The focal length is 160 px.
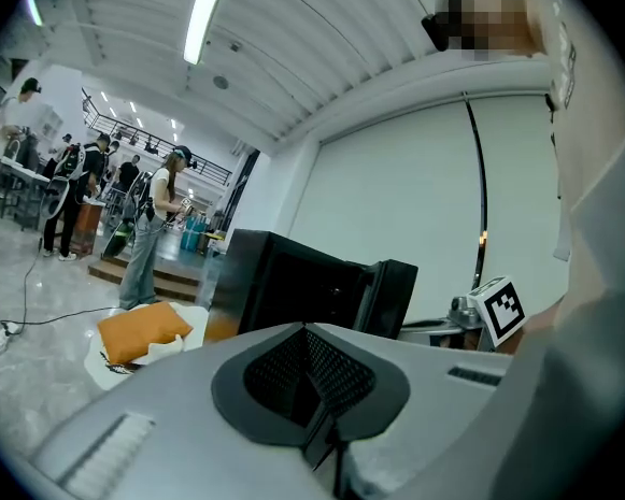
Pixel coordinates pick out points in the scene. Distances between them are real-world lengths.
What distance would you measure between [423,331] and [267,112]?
293.1 cm

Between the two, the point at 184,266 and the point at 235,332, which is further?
the point at 184,266

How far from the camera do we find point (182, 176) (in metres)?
5.129

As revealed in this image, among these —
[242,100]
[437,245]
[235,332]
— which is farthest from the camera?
[242,100]

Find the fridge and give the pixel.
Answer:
[308, 285]

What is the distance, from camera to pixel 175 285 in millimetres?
1680

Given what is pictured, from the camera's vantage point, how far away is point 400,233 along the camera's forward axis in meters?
0.966

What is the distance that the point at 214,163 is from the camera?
5666 mm

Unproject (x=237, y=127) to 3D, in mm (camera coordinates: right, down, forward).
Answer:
(-1260, -2077, 2183)

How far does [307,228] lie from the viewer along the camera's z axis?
1691 millimetres

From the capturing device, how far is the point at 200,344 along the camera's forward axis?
71.4cm

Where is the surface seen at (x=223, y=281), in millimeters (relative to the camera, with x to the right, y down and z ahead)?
(-286, 102, 478)

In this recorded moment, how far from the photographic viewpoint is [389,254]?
38.85 inches

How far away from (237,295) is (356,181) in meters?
1.371

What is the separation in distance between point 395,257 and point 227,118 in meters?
3.116

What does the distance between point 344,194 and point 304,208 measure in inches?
21.91

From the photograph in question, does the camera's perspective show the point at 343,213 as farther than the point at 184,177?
No

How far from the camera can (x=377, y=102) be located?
1182 mm
